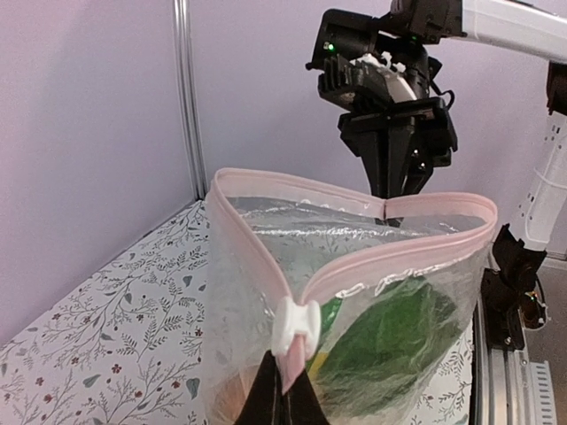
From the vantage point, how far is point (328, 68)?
184 millimetres

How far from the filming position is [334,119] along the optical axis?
0.63m

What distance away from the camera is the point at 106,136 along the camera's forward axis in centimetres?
55.3

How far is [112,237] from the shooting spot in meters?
0.61

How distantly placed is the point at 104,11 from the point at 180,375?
0.68 meters

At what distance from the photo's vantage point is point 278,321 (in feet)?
0.26

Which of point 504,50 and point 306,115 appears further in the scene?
point 306,115

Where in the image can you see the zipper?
(252, 252)

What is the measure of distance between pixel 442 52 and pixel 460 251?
53.5 centimetres

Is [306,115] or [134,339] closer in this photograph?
[134,339]

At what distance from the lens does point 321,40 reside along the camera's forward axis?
0.26 meters

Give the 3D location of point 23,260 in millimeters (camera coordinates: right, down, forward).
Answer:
(-472, 96, 410)

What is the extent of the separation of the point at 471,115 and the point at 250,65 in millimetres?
499

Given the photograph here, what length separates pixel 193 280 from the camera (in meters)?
0.54

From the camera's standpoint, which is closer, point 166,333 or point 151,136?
point 166,333

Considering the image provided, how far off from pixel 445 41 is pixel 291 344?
61.3 centimetres

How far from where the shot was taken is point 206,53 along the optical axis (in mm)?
677

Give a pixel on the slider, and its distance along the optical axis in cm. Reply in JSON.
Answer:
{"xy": [294, 323], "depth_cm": 7.9}

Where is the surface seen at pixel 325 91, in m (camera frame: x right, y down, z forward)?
(0.030, -0.078, 0.190)
